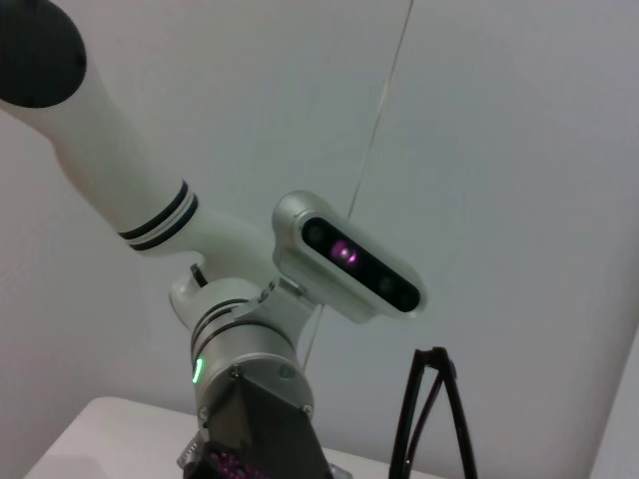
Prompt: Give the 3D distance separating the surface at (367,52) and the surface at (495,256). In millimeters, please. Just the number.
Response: 279

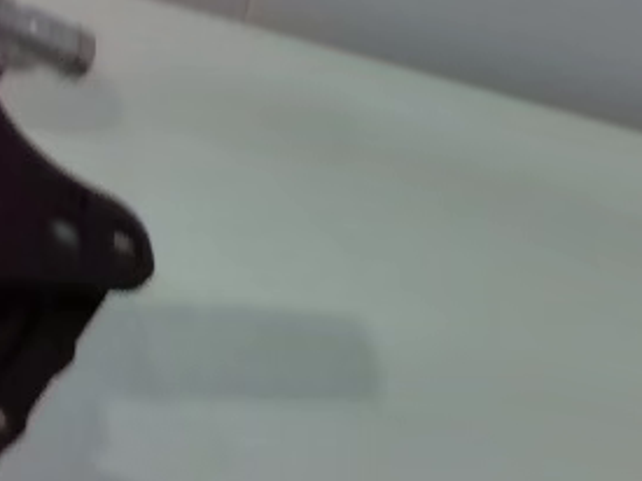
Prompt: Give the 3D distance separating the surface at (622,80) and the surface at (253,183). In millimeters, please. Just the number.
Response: 279

